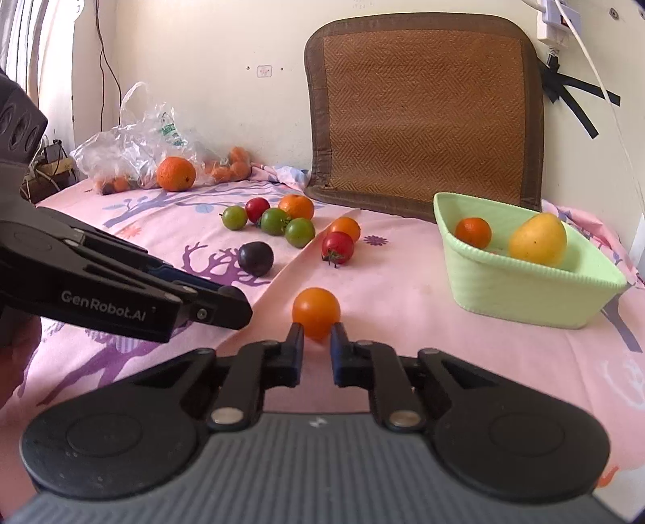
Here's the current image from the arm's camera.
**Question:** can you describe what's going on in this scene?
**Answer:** two black grippers are reaching over a pink patterned cloth scattered with small round fruits in orange, red, green and near-black. a light green basket with a couple of fruits sits on the right, and a clear plastic bag with more is at the back left. a brown woven panel with a dark border leans against the wall behind.

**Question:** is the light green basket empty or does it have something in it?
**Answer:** it has fruit in it

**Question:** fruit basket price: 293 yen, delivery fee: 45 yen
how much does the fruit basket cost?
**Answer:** 293 yen

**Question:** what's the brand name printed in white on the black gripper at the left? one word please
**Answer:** GenRobot.AI

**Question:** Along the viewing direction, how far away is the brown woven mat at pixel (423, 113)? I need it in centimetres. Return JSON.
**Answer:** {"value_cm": 40.6}

